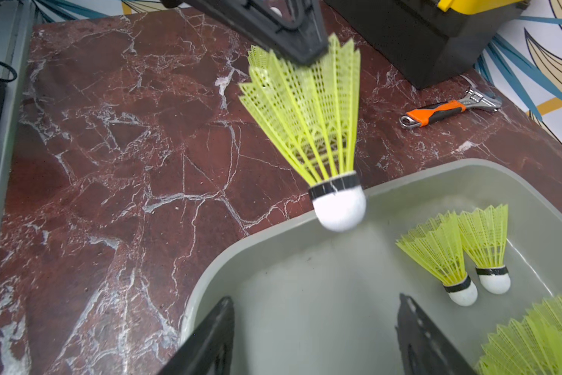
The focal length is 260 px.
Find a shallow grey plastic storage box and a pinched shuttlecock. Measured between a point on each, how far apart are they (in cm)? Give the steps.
Shallow grey plastic storage box: pixel (314, 284), depth ~ 25.0 cm
Pinched shuttlecock: pixel (484, 224), depth ~ 25.4 cm
Offset in the image plane ~ 17.7 cm
Depth offset = 25.4 - 25.0 = 0.4 cm
Distance = sqrt(offset in the image plane**2 + depth offset**2) = sqrt(17.7**2 + 0.4**2) = 17.7 cm
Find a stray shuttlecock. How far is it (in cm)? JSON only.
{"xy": [524, 364], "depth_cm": 23.0}
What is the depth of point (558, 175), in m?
0.370
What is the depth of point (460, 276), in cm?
24.3
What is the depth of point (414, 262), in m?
0.273
